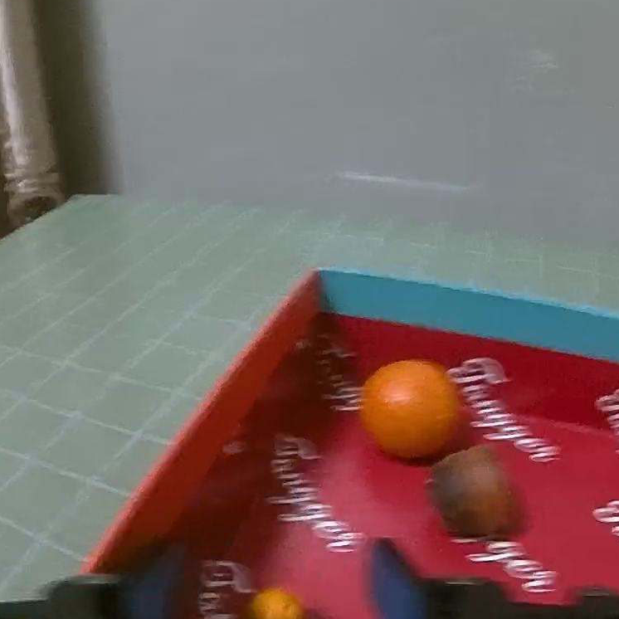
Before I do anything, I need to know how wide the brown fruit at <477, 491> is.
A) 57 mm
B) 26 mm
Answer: B)
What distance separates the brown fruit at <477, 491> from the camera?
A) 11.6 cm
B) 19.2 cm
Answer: B)
